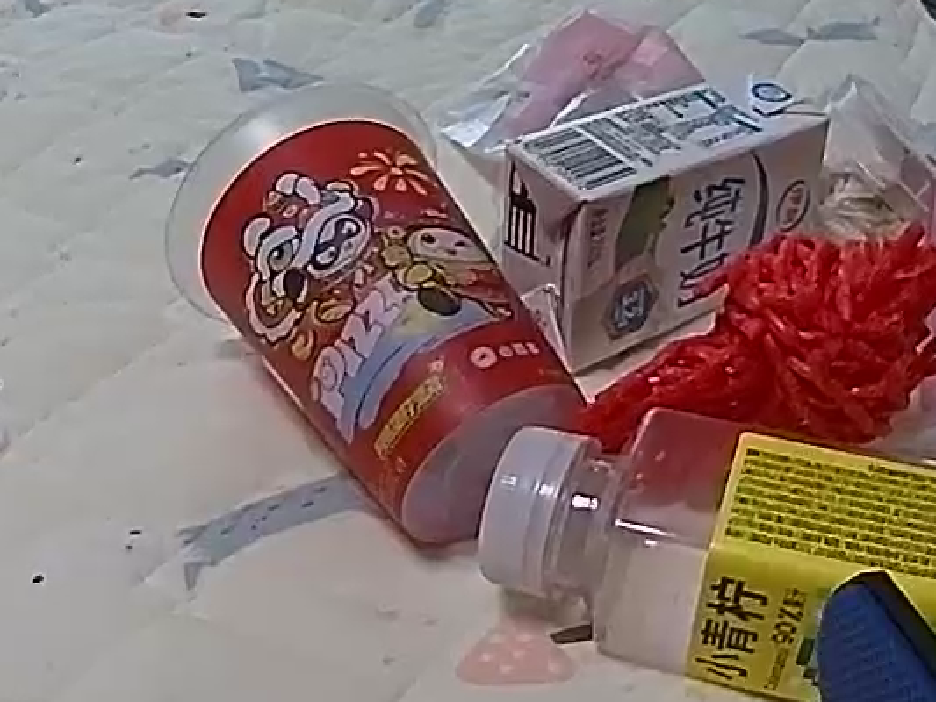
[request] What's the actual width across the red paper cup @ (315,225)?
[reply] ~2.6 in.
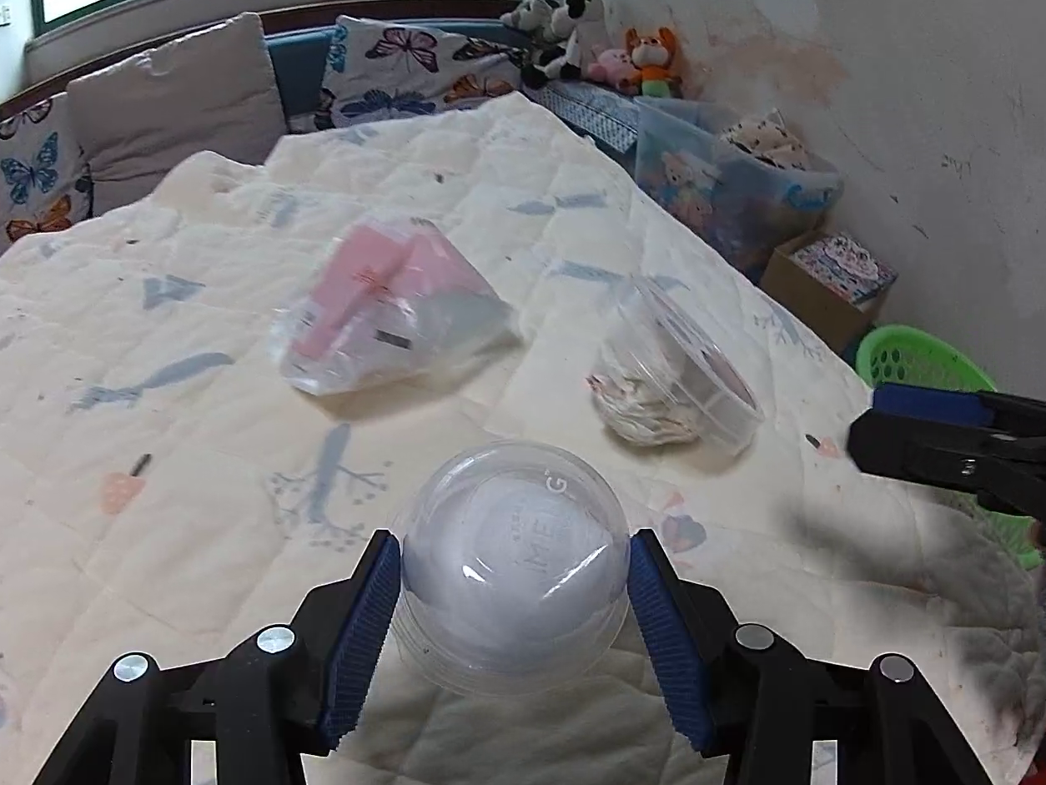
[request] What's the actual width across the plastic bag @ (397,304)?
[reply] ~3.6 in.
